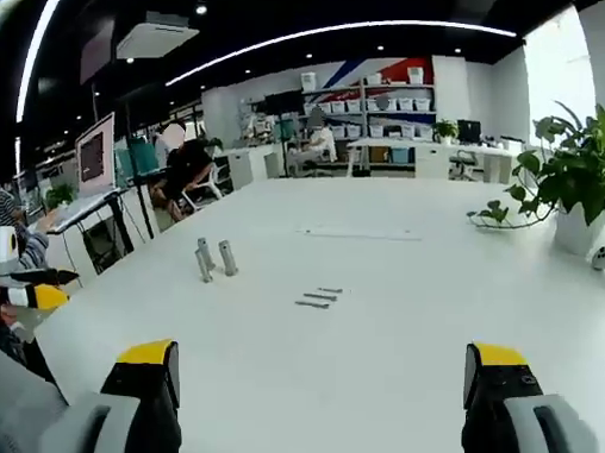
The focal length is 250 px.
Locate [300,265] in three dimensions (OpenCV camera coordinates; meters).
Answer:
(-0.003, 0.074, 0.470)

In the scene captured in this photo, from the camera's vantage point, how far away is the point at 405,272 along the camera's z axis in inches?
15.91

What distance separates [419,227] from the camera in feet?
1.820

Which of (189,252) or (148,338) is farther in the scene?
(189,252)

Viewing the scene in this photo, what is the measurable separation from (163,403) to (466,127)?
3.754 meters

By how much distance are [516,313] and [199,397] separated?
43.9 cm

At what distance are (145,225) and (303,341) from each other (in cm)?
216.5

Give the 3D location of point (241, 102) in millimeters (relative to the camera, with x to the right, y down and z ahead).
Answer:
(-1554, -3126, 5700)

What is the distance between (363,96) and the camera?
4464 mm

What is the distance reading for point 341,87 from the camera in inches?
184.36

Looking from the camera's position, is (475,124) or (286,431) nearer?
(286,431)

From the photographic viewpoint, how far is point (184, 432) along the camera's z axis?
176 millimetres

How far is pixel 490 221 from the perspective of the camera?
533 mm

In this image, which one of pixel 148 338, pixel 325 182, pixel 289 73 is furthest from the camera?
pixel 289 73

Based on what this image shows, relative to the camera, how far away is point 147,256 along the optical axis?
0.590 m

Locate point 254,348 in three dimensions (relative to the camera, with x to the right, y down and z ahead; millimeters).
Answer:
(-63, 157, 293)

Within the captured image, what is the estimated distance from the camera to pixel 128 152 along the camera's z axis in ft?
5.228

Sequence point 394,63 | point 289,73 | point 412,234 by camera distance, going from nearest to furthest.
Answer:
point 412,234 → point 394,63 → point 289,73

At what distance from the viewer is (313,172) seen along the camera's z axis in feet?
14.772

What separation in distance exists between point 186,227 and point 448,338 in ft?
2.469

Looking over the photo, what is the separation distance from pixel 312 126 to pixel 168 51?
3308mm

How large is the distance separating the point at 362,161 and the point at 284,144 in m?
1.654

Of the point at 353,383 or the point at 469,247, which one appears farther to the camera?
the point at 469,247
